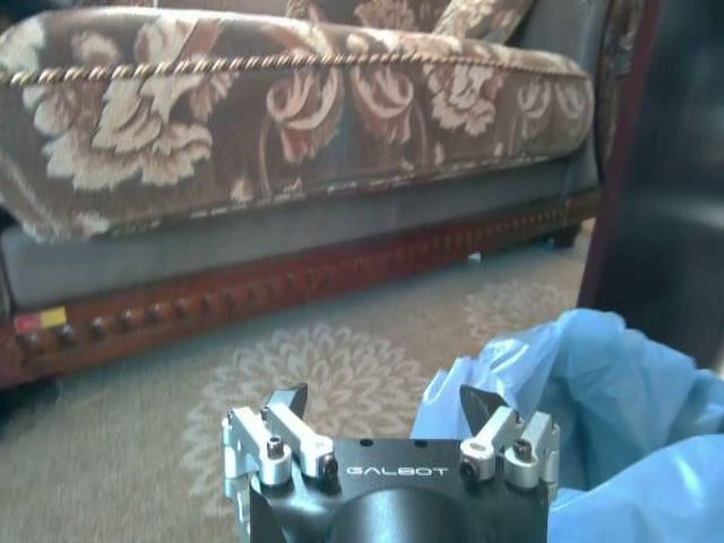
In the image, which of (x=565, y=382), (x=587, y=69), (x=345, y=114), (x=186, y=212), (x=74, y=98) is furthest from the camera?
(x=587, y=69)

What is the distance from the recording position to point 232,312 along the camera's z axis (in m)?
0.682

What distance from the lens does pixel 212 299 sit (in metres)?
0.655

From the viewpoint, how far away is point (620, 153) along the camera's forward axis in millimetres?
612

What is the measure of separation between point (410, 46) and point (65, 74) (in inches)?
21.26

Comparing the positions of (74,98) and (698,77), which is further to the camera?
(698,77)

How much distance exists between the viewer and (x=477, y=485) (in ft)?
0.388

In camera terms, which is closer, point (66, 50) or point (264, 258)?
point (66, 50)

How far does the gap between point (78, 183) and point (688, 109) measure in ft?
2.955

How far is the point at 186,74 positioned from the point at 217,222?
0.193 metres

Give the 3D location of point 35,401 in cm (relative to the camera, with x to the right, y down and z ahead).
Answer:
(-57.2, 16.4, 62.9)

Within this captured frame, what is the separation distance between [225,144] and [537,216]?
0.955m

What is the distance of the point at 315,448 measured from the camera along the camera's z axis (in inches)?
4.86

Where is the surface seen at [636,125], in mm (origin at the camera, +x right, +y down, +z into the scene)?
(430, -179, 587)

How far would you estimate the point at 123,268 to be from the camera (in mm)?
580

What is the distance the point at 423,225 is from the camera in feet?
2.975

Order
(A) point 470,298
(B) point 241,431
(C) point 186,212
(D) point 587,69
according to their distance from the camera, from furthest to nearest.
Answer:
(D) point 587,69 > (A) point 470,298 > (C) point 186,212 > (B) point 241,431

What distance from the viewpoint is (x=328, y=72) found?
1.992ft

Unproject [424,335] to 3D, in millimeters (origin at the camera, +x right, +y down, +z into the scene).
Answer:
(132, 106, 856)

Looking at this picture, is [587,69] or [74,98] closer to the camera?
[74,98]

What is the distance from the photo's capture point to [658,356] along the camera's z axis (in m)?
0.307

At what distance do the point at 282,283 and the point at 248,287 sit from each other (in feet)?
0.217

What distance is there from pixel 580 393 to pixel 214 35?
571 mm
